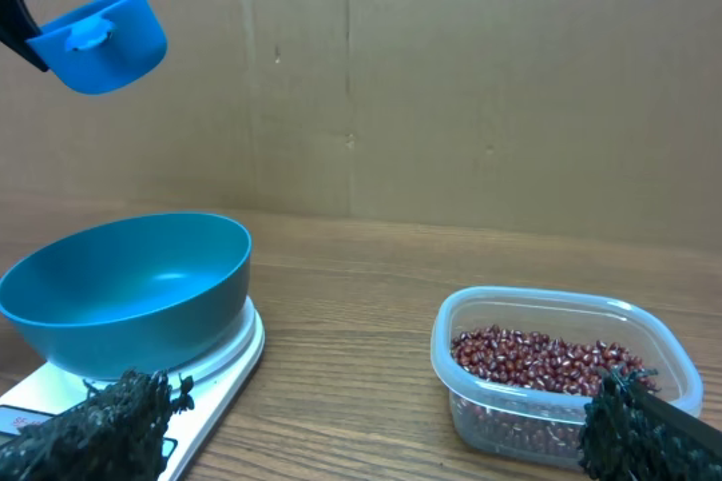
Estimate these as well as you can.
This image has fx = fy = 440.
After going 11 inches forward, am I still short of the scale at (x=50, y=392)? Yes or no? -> no
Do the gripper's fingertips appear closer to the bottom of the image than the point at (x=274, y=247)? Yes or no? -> yes
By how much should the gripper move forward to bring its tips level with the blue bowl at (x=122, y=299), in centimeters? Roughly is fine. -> 25
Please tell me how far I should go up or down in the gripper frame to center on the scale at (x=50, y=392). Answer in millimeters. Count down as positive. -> 156
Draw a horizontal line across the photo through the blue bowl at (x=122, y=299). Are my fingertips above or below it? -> below
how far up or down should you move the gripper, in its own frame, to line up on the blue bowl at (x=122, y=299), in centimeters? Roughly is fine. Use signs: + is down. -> 13
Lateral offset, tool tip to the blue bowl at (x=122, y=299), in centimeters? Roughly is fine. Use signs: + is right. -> -23
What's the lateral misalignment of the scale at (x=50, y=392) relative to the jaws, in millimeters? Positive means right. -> -240
